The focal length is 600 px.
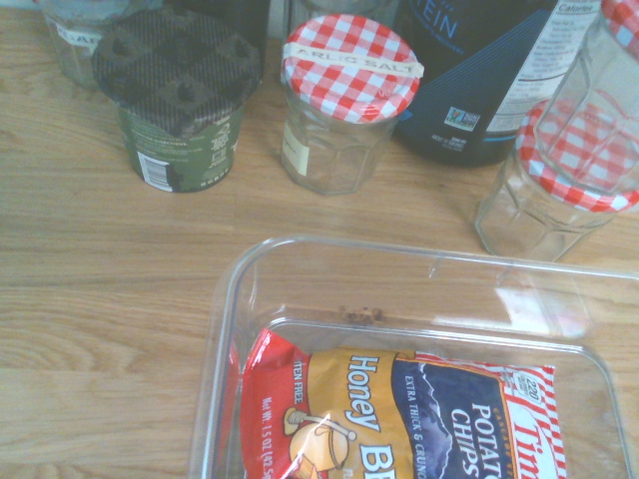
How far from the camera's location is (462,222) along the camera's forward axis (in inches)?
17.21

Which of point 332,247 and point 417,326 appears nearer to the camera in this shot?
point 332,247

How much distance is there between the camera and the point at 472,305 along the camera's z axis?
0.372 meters

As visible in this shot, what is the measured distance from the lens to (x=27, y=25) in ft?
1.524

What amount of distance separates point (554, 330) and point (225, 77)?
10.30 inches

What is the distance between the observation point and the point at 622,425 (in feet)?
1.236

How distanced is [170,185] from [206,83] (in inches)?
3.16

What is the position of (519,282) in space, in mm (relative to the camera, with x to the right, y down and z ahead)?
(113, 28, 345)

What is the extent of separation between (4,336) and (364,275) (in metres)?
0.206

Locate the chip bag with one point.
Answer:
(398, 414)

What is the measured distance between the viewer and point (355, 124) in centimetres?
35.0

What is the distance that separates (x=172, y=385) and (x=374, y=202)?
0.187 metres

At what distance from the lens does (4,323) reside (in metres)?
0.347

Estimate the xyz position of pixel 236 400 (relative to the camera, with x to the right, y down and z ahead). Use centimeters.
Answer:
(-4.8, 9.4, 34.2)

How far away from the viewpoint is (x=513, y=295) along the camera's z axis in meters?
0.358

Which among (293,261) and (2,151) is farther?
(2,151)

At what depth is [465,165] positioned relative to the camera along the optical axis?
0.447 metres
